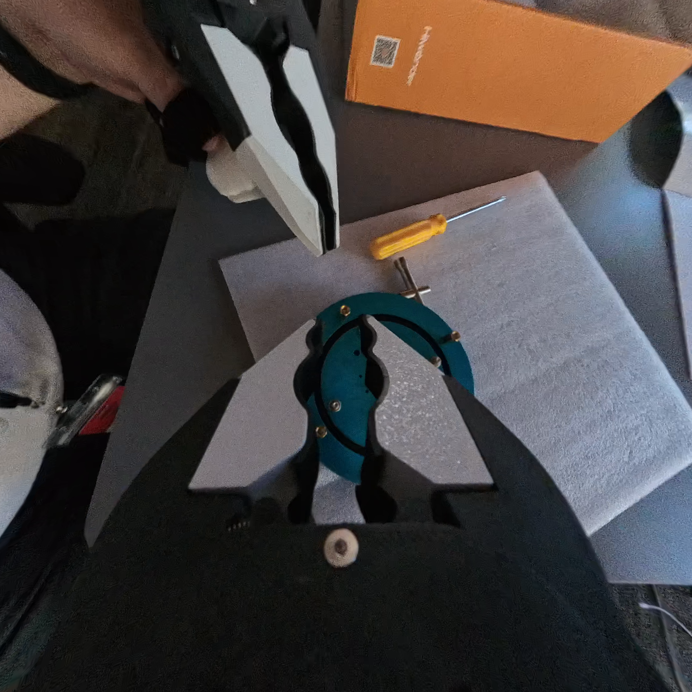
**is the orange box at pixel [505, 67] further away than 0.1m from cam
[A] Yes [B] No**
[A]

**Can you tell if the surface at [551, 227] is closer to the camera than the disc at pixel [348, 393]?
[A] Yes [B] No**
[B]

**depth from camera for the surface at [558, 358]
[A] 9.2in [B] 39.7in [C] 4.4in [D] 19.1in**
[A]

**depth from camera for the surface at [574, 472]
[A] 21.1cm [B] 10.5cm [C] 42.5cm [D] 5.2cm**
[A]

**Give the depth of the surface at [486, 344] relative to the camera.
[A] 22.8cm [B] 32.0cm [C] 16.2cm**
[A]

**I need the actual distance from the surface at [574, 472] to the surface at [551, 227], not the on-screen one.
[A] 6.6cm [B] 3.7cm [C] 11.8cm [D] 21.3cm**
[D]

